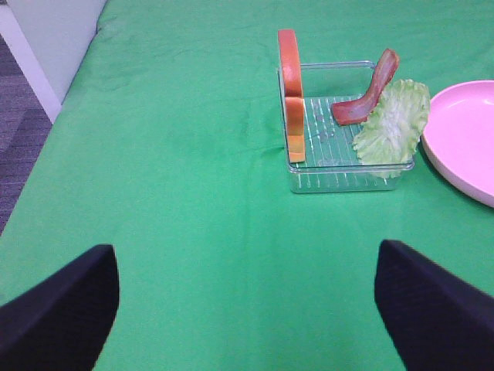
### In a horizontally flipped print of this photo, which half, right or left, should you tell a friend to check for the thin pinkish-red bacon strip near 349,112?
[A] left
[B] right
A

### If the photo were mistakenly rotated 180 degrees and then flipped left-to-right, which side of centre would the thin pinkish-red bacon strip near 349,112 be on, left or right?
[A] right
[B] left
A

